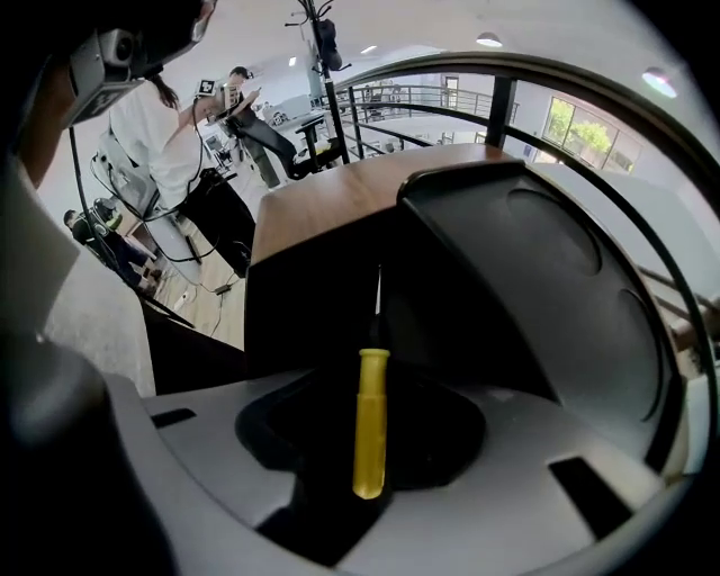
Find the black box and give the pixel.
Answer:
(529, 281)

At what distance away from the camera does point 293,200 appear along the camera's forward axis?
9.48 inches

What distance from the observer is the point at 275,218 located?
21.6 cm

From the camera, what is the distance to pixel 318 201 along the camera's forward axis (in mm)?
220

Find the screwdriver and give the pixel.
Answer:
(371, 419)

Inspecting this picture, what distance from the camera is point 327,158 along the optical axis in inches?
51.27
